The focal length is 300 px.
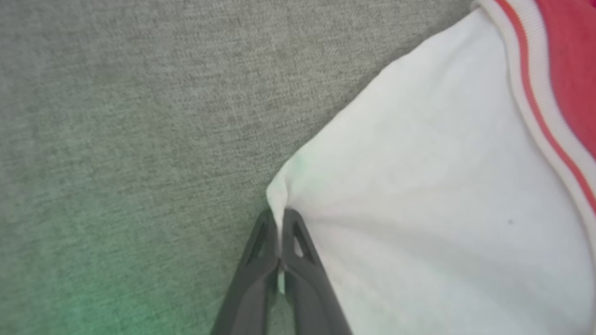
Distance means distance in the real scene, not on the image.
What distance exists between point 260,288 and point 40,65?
0.089 m

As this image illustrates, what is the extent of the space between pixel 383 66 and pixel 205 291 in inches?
3.88

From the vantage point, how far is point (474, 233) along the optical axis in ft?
0.384

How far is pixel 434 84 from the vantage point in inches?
4.59

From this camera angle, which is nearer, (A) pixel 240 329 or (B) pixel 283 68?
(A) pixel 240 329

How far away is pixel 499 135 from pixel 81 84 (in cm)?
15.3

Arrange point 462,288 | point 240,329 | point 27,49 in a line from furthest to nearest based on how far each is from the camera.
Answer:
point 462,288
point 27,49
point 240,329

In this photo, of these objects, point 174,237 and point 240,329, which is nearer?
point 240,329

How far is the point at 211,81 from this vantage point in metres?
0.093

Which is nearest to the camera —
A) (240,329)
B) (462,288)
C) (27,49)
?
(240,329)

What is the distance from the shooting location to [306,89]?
3.99 inches

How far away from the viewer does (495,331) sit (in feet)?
0.383

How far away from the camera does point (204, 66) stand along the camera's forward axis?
93mm

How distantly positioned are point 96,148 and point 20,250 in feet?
0.116

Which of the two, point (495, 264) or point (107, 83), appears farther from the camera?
point (495, 264)

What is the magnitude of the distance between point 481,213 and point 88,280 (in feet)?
0.456

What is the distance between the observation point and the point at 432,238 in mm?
112

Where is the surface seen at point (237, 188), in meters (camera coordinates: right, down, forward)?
(-0.019, 0.007, 0.094)

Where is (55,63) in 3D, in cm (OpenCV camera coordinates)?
(-7.1, -3.1, 8.2)

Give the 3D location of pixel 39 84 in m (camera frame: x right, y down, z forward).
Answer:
(-0.075, -0.024, 0.080)

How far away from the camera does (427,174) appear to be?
11.4 centimetres

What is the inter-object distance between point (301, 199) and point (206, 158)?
3.3 cm

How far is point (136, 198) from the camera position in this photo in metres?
0.086
